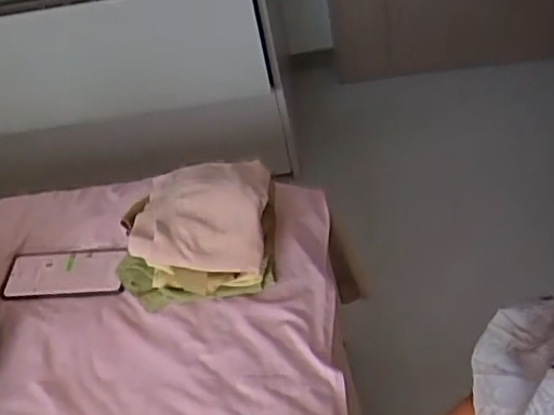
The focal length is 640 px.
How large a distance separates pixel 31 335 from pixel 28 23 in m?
0.813

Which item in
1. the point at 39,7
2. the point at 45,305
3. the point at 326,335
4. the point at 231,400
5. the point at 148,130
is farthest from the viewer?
the point at 148,130

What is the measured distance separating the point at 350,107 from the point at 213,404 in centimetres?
125.2

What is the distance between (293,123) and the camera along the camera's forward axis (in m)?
1.691

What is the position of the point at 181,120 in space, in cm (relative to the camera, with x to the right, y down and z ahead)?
(-22.9, -20.8, 153.8)

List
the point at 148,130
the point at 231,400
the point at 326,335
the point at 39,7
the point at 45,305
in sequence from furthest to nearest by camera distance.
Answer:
the point at 148,130
the point at 39,7
the point at 45,305
the point at 326,335
the point at 231,400

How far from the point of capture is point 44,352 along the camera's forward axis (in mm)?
780

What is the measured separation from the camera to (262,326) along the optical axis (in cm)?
74.4

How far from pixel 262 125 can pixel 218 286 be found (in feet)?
2.968

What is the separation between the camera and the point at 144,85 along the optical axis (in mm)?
1468

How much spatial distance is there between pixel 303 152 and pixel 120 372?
110.8 centimetres

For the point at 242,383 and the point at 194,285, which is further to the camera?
the point at 194,285

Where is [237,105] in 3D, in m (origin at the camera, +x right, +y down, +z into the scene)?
(-0.093, -0.241, 1.506)

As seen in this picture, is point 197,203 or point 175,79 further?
point 175,79

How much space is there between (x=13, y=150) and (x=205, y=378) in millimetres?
1113

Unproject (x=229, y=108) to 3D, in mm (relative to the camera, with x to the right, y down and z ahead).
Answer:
(-110, -232, 1501)

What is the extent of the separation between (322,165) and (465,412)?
52.47 inches

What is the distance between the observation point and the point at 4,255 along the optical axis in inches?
34.69

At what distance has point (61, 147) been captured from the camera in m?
1.594

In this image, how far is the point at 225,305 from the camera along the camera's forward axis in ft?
2.509

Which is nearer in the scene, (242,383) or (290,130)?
(242,383)

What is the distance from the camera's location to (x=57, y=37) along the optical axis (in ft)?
4.553

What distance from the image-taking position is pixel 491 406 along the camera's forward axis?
454mm
